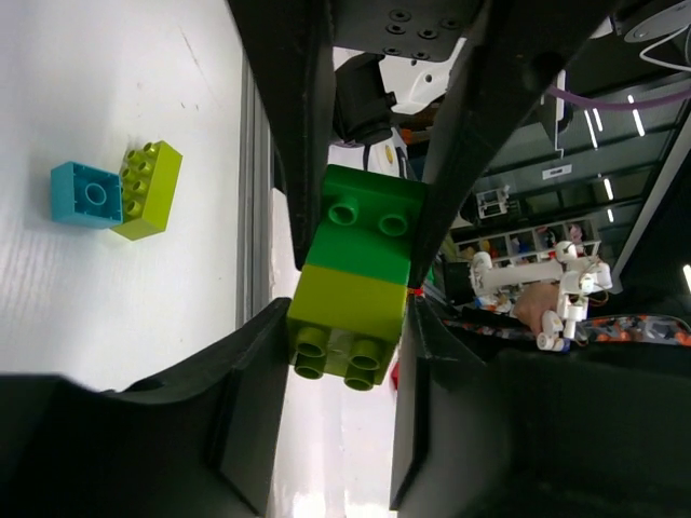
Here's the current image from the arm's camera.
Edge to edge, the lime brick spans 3 centimeters.
